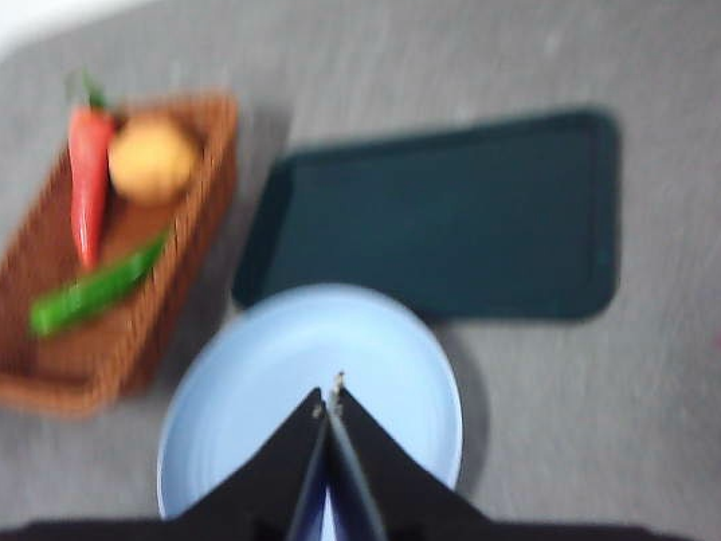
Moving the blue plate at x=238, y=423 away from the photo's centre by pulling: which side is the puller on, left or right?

Left.

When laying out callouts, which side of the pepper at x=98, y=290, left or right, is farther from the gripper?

Left.

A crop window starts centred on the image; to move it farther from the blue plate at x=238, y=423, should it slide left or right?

Right.

